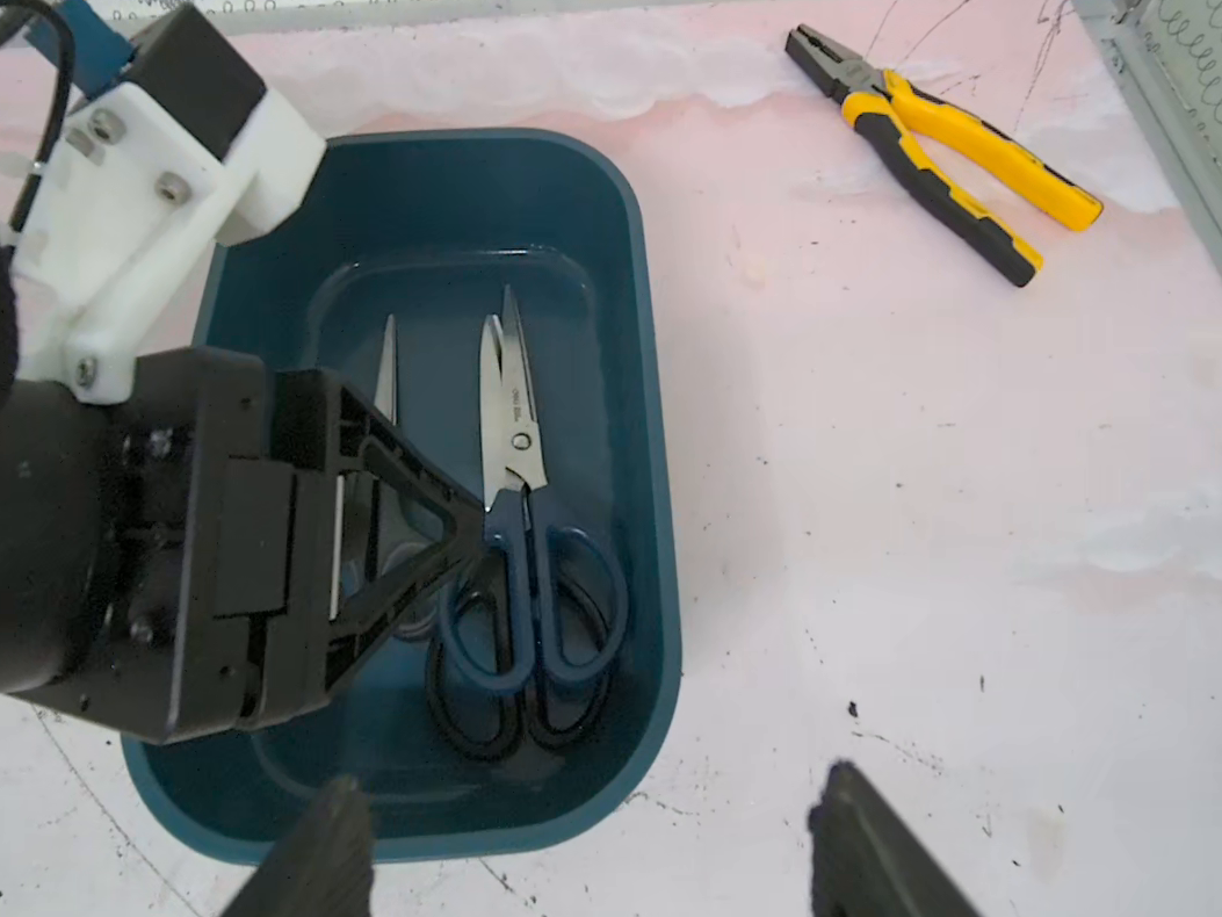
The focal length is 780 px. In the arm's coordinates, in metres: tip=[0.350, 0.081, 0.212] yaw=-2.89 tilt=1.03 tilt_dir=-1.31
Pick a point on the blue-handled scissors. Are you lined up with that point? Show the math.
Blue-handled scissors: pixel (535, 529)
Where the gripper would land if lowered vertically: (589, 865)
Error right in the image ≈ -0.021 m
Error up in the image ≈ 0.098 m
Image right, in the arm's axes = (cos(yaw), sin(yaw)) = (cos(-2.89), sin(-2.89)) = (-0.969, -0.249)
Image up, in the arm's axes = (-sin(yaw), cos(yaw)) = (0.249, -0.969)
Move = error right · image right + error up · image up = -0.021 · (-0.969, -0.249) + 0.098 · (0.249, -0.969) = (0.045, -0.090) m
New position = tip + move = (0.350, 0.081) + (0.045, -0.090) = (0.395, -0.009) m
Distance to move = √(0.045² + (-0.090)²) = 0.101 m
Lined up (within 0.02 m)? 0.101 ≥ 0.02, so no
